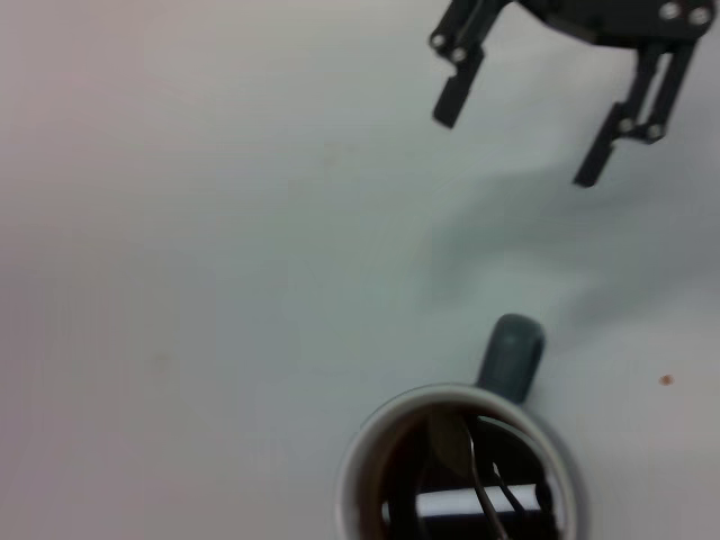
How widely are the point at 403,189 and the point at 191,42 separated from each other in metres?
0.175

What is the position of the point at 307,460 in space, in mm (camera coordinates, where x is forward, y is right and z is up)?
(336, -22, -92)

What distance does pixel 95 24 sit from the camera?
45.6 centimetres

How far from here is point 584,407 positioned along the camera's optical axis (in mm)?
307

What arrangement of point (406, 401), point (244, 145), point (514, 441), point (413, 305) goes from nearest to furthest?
point (406, 401), point (514, 441), point (413, 305), point (244, 145)

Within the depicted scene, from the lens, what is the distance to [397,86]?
38.2cm

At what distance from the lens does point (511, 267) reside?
335mm

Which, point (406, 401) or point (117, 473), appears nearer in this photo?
point (406, 401)

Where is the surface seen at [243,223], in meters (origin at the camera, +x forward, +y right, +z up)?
(0.383, -0.061, 0.028)

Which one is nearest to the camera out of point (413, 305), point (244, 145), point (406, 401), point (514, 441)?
point (406, 401)

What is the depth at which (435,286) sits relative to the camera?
1.122 ft

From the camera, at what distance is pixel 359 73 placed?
0.391m

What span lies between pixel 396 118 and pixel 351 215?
60 mm

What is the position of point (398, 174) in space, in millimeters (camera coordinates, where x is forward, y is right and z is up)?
(366, 25, 52)

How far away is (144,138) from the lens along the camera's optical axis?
418mm

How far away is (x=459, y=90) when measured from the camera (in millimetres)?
270

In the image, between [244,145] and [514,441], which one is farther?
[244,145]

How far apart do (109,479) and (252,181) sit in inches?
6.96

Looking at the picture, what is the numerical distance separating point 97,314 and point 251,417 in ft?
0.374

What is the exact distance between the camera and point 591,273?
0.324 metres

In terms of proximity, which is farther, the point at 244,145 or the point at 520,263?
the point at 244,145

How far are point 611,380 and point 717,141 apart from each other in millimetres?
126

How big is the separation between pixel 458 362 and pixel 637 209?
11.1 centimetres
